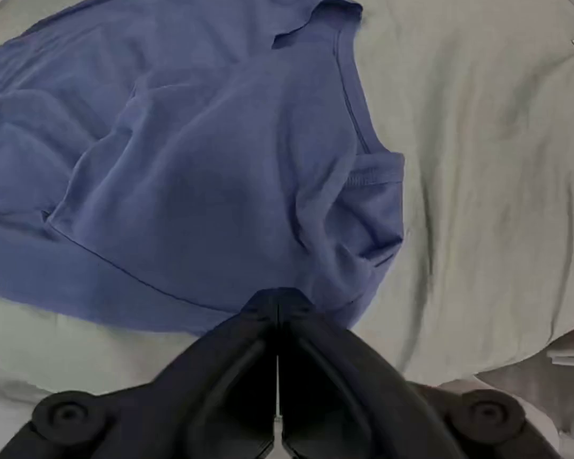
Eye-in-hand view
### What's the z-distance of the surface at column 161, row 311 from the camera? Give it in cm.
16.8

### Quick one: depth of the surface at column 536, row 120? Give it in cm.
18.3

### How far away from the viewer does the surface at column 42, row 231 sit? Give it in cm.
18.9

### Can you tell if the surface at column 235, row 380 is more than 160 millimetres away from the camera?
nope

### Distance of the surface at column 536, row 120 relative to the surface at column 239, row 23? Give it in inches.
11.5

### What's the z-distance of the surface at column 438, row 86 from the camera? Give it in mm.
200

